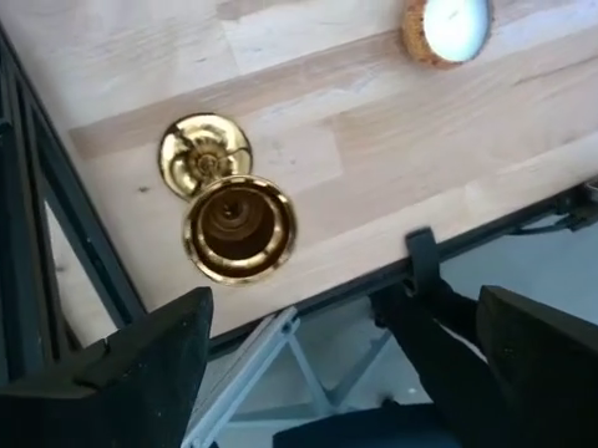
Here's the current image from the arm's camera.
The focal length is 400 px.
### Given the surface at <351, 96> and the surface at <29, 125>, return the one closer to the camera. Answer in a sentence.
The surface at <29, 125> is closer to the camera.

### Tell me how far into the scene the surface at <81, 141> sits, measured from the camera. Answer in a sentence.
Its depth is about 27.4 cm.

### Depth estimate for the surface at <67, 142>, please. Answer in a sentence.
Its depth is about 26.9 cm.

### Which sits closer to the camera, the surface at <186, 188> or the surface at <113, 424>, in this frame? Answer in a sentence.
I'd say the surface at <113, 424>.

